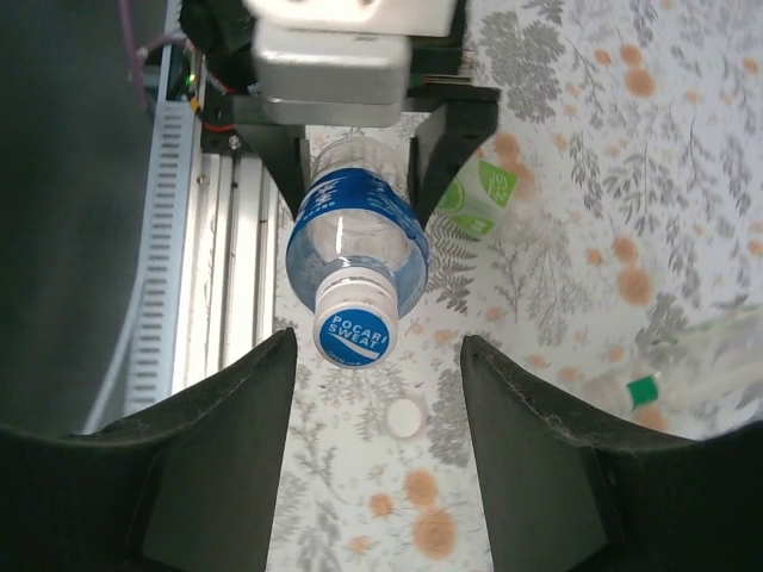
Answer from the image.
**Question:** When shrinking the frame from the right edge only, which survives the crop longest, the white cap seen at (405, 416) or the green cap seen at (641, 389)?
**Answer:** the white cap

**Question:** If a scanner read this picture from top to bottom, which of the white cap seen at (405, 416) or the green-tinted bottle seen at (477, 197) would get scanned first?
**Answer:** the green-tinted bottle

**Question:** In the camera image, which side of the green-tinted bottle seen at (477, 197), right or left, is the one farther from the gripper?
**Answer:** right

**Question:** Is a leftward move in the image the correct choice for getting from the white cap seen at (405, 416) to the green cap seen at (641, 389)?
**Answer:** no

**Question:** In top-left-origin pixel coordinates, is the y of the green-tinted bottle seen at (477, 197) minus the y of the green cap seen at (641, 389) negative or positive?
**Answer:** negative

